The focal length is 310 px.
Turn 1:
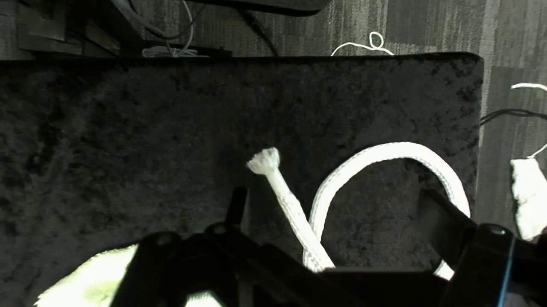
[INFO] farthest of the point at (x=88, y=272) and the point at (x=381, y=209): The point at (x=381, y=209).
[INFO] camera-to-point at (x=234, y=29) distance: 1070 mm.
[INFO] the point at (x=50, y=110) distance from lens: 216 mm.
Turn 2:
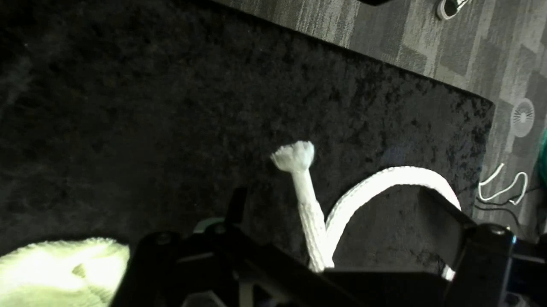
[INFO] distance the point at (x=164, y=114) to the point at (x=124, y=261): 81 mm.
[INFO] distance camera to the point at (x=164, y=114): 169 mm.
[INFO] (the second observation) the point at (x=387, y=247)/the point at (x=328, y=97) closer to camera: The point at (x=328, y=97).
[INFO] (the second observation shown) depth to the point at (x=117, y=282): 165 mm.
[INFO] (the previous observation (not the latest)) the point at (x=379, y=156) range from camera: 264 mm.
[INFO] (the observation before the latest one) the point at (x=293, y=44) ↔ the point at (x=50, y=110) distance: 1006 mm.
